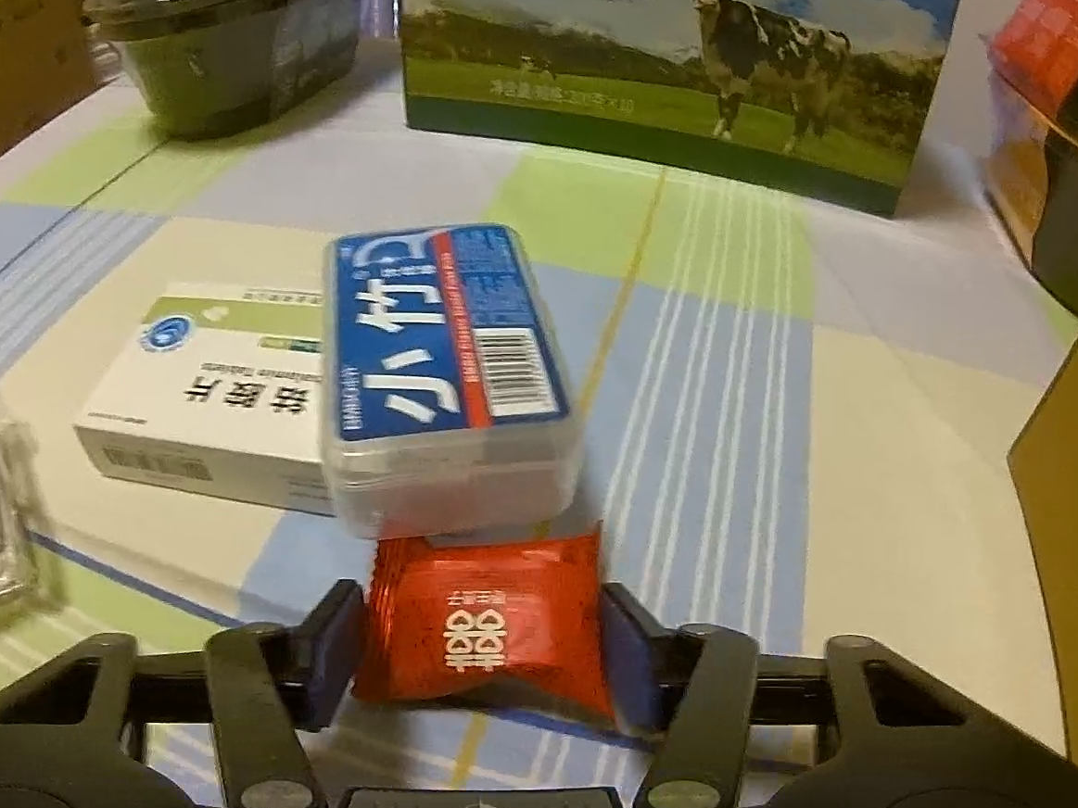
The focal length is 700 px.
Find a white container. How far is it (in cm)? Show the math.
Pixel: (452, 424)
Endpoints: (323, 389), (561, 372)
Apparent size = sqrt((561 - 323)**2 + (389 - 372)**2) = 239 px
True size ~ 5.1 cm
Distance from the camera = focal length * true size / apparent size = 700 * 5.1 / 239 = 14.9 cm
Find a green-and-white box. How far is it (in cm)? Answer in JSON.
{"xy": [210, 396], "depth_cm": 18.7}
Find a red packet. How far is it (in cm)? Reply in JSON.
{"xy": [462, 617], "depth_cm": 13.3}
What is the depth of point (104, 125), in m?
0.393
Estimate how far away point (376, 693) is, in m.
0.138
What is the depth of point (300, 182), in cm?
32.1
